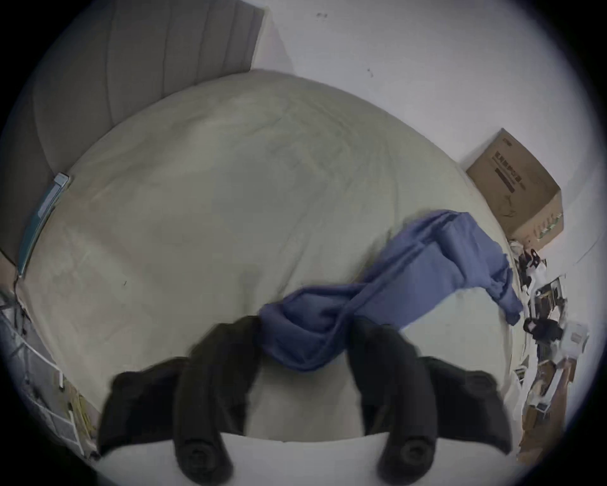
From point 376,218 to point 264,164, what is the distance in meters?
0.138

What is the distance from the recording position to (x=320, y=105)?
37.5 centimetres

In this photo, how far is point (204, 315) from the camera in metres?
0.096

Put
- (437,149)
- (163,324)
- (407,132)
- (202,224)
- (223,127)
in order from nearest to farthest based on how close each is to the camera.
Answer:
1. (163,324)
2. (202,224)
3. (223,127)
4. (407,132)
5. (437,149)

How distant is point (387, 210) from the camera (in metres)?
0.207

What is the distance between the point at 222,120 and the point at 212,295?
25.6 cm

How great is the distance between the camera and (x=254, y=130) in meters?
0.217

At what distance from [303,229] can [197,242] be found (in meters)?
0.086

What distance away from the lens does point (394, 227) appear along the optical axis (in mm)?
195

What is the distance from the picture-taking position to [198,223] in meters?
0.126

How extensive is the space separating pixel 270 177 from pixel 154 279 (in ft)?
0.460

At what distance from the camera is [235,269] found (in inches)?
4.66

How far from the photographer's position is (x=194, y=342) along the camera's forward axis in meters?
0.086

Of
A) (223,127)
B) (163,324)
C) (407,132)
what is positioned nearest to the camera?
(163,324)

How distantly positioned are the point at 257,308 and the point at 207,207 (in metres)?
0.092

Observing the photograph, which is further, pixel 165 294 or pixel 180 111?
pixel 180 111

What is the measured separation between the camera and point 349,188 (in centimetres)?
20.3

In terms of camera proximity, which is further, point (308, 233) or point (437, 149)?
point (437, 149)

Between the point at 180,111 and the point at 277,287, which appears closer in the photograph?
the point at 277,287

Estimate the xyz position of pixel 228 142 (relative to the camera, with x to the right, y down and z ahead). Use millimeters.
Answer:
(-94, -127, 188)

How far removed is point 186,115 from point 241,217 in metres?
0.247

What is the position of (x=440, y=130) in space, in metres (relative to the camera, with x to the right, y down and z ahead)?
(0.806, -0.671, 0.714)

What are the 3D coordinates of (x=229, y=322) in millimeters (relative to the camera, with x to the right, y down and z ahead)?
(-46, 49, 100)
